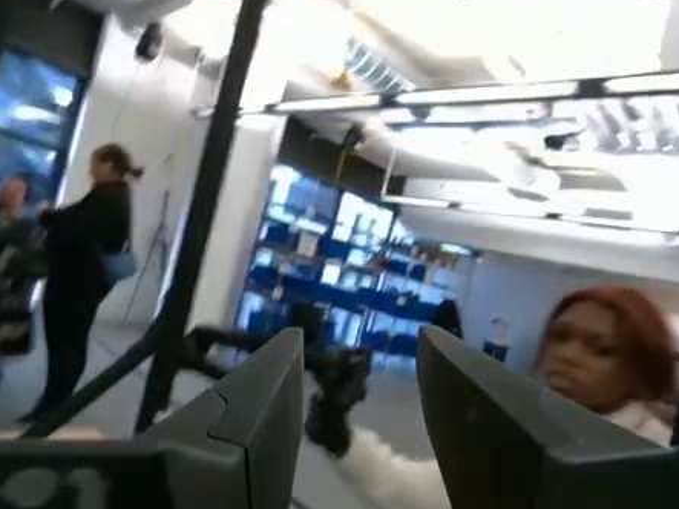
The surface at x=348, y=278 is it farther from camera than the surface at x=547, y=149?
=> Yes.
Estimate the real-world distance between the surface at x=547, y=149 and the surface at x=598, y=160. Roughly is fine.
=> About 0.3 m.
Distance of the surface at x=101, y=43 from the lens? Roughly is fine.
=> About 3.7 m.
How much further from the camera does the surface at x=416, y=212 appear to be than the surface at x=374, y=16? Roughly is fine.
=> About 2.1 m.
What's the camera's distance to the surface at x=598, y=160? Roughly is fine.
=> About 3.5 m.
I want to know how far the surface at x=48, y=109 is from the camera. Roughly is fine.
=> About 3.6 m.
